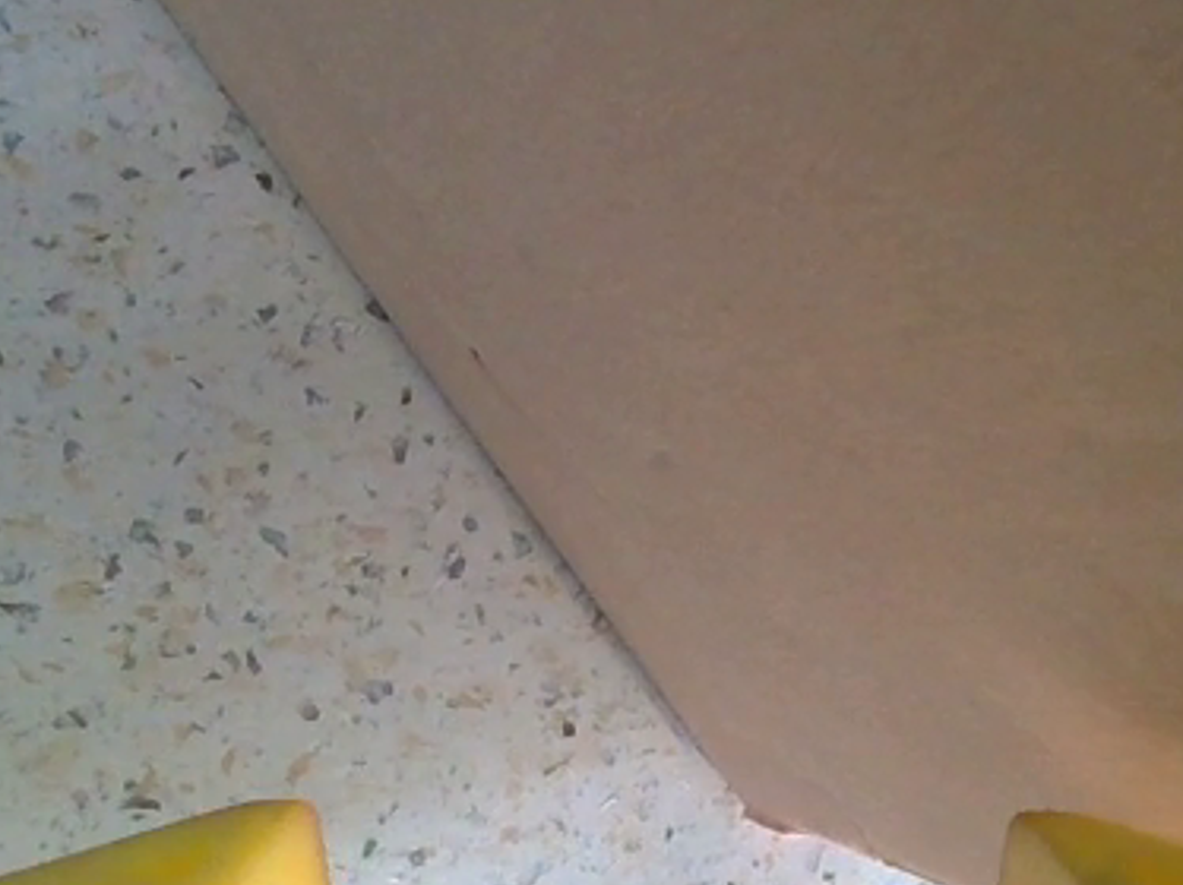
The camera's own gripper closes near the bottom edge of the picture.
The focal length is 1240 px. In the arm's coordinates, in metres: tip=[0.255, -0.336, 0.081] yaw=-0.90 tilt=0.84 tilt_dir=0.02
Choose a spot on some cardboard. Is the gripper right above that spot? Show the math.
Cardboard: at (994, 165)
Spot straight below the gripper: (350, 784)
Gap right in the image ≈ -0.007 m, ignoring height (the point only appears right of the landing spot because of the viewpoint)
Gap up in the image ≈ 0.041 m
Image right, in the arm's axes = (cos(yaw), sin(yaw)) = (cos(-0.90), sin(-0.90)) = (0.622, -0.783)
Image up, in the arm's axes = (-sin(yaw), cos(yaw)) = (0.783, 0.622)
Move = gap right × image right + gap up × image up = -0.007 × (0.622, -0.783) + 0.041 × (0.783, 0.622) = (0.028, 0.031) m
New position = tip + move = (0.255, -0.336) + (0.028, 0.031) = (0.283, -0.305) m
Length of the move = √(0.028² + 0.031²) = 0.042 m
Lined up (within 0.02 m)? 0.042 ≥ 0.02, so no
